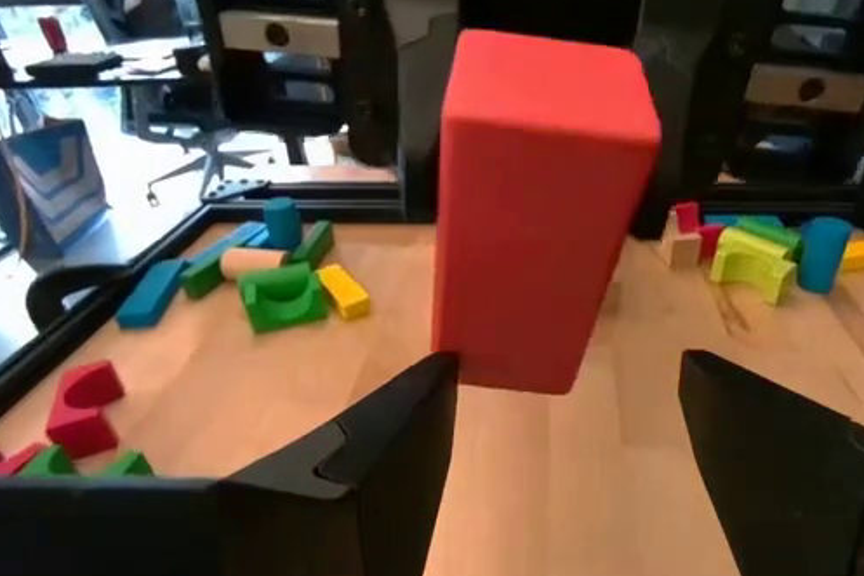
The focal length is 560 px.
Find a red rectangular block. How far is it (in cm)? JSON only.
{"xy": [551, 133], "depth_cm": 7.0}
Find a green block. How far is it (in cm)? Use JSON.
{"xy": [280, 291], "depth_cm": 47.6}
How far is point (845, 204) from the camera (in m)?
0.584
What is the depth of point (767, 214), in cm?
57.9
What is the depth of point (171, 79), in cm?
171.0
